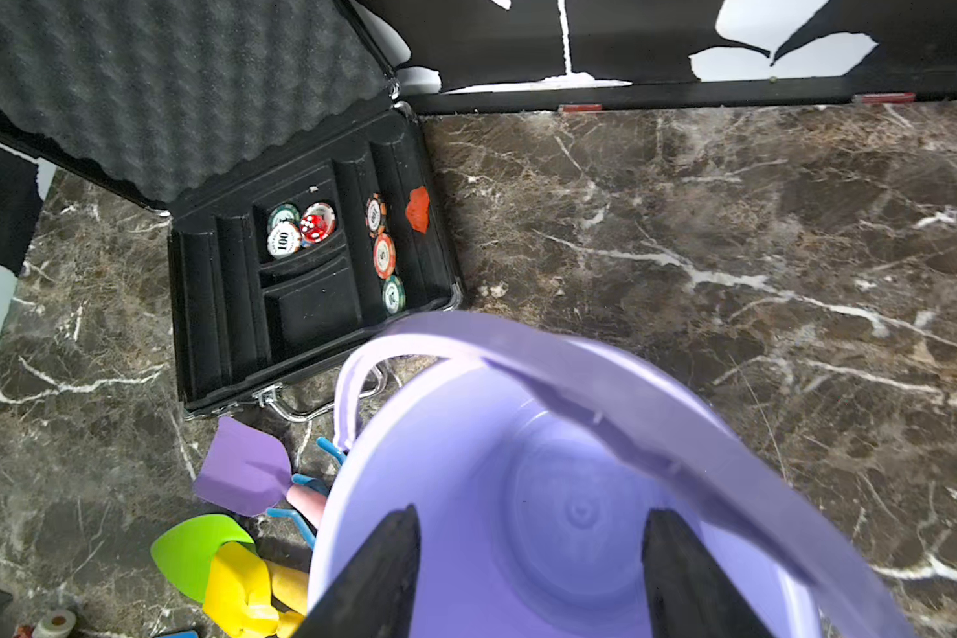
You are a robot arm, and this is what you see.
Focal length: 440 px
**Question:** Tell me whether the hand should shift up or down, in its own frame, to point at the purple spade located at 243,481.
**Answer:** Down.

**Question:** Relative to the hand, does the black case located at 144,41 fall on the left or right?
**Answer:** Left.

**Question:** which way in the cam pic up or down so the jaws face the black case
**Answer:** Up.

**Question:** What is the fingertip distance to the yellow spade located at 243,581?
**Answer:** 16.2 in.

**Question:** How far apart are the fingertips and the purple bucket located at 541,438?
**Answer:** 10.7 in.

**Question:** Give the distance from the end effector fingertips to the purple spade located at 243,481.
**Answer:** 17.0 in.

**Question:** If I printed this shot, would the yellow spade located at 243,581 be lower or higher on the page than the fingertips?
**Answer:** Lower.

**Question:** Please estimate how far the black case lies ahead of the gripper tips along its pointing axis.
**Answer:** 12.1 in.

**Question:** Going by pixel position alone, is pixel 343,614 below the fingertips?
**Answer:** Yes.

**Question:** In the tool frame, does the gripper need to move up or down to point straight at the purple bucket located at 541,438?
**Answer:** Down.

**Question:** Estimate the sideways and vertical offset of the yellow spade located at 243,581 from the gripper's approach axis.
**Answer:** Left: 9.5 in, down: 11.5 in.

